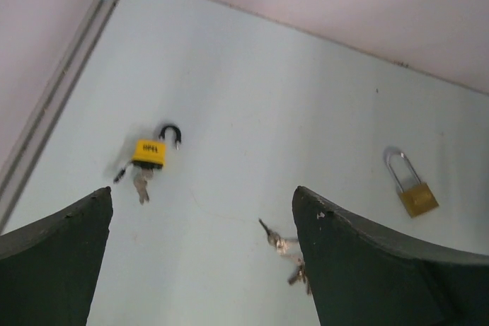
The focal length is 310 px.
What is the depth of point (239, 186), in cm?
48.0
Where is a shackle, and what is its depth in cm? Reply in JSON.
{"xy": [391, 152], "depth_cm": 54.1}
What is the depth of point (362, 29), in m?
0.57
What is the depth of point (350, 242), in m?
0.09
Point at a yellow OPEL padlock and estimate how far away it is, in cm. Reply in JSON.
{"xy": [418, 200], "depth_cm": 50.1}
